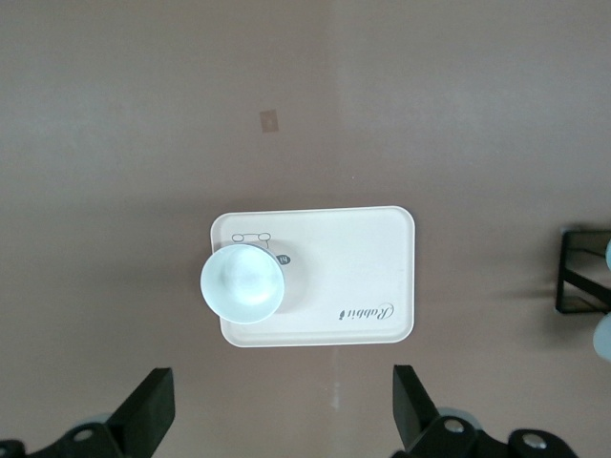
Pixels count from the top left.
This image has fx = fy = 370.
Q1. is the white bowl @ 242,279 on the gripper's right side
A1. No.

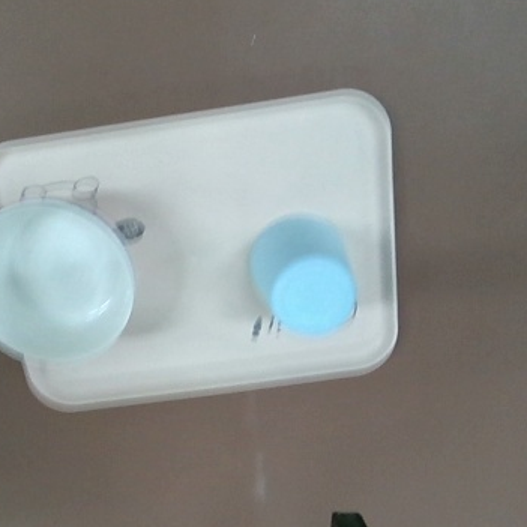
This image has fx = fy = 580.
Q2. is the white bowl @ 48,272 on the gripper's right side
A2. No.

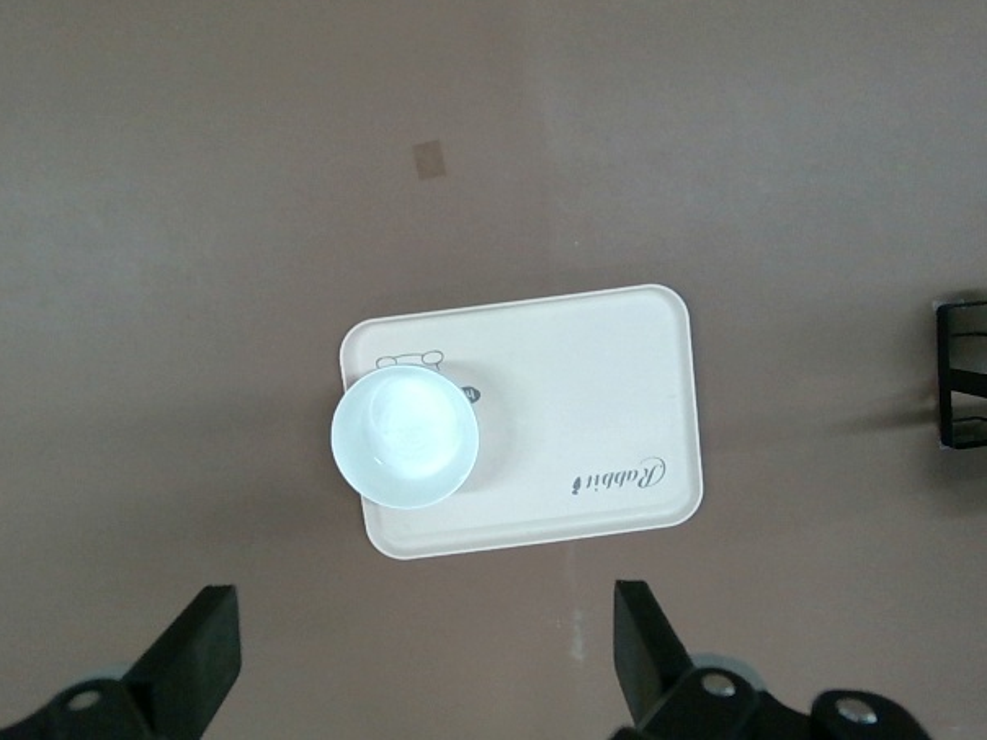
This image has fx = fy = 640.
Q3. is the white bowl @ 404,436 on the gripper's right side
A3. No.

